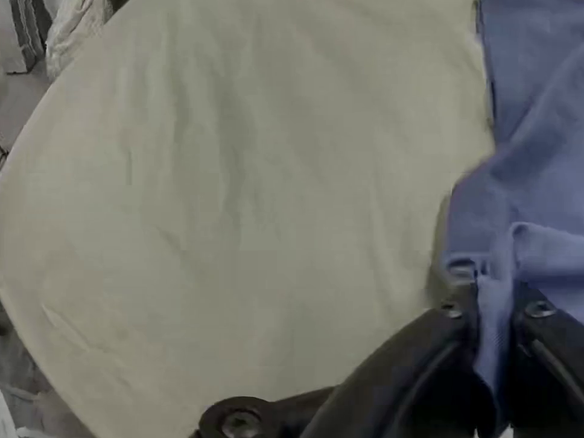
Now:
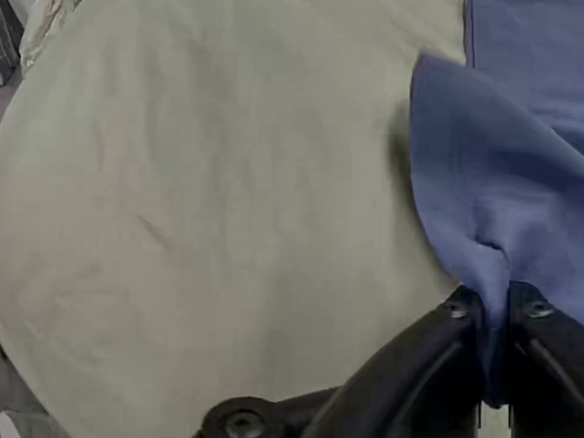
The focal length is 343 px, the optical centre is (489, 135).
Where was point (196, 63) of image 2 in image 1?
[222, 99]
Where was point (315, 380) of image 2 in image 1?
[305, 382]
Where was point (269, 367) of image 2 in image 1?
[269, 368]
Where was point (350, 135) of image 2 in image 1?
[352, 182]
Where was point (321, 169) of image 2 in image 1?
[325, 210]
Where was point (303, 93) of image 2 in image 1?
[315, 140]
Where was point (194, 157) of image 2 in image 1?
[218, 186]
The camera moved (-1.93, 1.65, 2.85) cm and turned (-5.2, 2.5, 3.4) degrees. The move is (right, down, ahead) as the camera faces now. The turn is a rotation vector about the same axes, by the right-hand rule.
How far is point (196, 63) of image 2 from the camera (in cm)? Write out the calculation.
Match in image 1: (222, 99)
Lens distortion: too large to triangulate
Depth by eye: about 19.2 cm
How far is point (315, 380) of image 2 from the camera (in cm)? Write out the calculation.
Match in image 1: (305, 382)
Lens distortion: too large to triangulate
Depth by eye: about 10.8 cm
